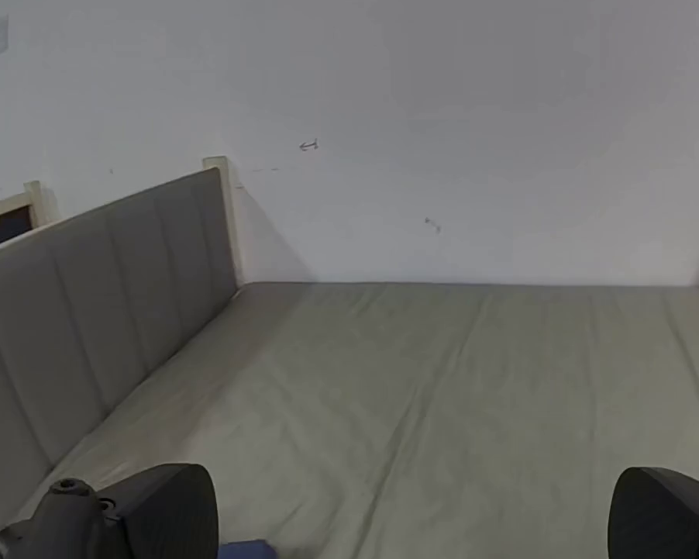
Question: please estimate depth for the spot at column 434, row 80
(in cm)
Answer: 102.1 centimetres.

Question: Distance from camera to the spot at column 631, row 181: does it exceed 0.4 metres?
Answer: Yes.

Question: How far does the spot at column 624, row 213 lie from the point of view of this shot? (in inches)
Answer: 40.0 inches.

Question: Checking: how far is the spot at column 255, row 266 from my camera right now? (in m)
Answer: 1.336 metres.

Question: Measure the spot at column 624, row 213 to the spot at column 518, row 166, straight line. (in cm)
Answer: 32.9 centimetres.

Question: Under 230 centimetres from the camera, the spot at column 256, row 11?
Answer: Yes.

